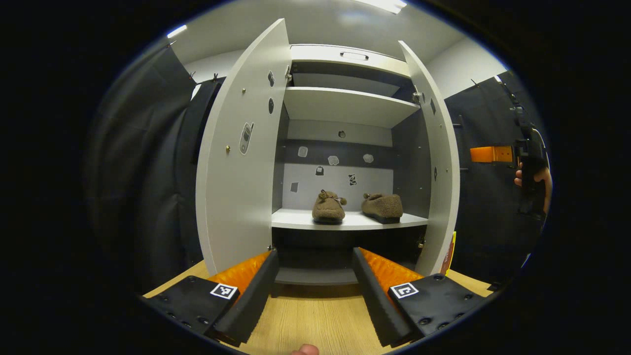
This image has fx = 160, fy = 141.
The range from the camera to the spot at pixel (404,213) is 54.4 cm.
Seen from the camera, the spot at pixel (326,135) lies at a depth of 69.5 cm.
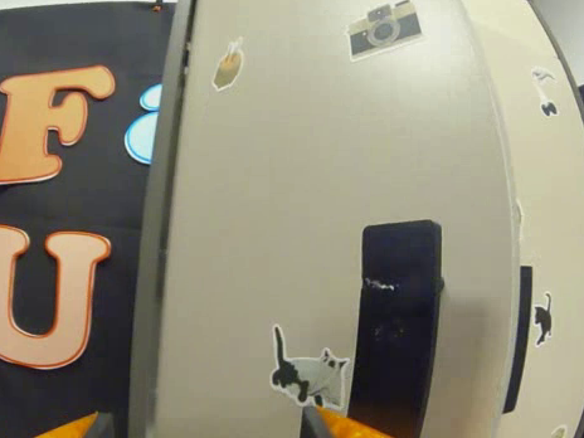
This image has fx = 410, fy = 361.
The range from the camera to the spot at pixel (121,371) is 66.8 cm.
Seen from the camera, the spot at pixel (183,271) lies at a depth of 29.3 cm.
